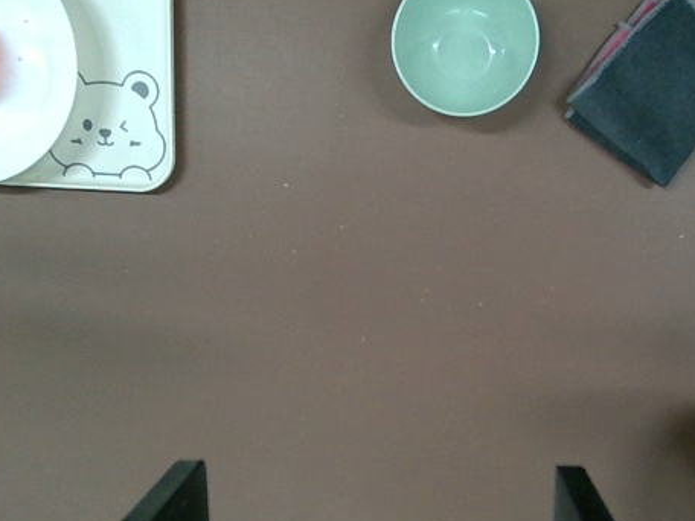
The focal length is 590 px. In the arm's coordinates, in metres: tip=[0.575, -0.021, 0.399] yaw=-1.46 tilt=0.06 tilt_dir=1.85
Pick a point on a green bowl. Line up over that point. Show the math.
Green bowl: pixel (467, 26)
Where the gripper would land: (434, 274)
Error right in the image ≈ 0.032 m
Error up in the image ≈ 0.221 m
Image right, in the arm's axes = (cos(yaw), sin(yaw)) = (cos(-1.46), sin(-1.46)) = (0.111, -0.994)
Image up, in the arm's axes = (-sin(yaw), cos(yaw)) = (0.994, 0.111)
Move = error right × image right + error up × image up = 0.032 × (0.111, -0.994) + 0.221 × (0.994, 0.111) = (0.223, -0.007) m
New position = tip + move = (0.575, -0.021) + (0.223, -0.007) = (0.798, -0.028) m
Length of the move = √(0.223² + (-0.007)²) = 0.223 m
Lined up already (within 0.02 m)? 0.223 ≥ 0.02, so no
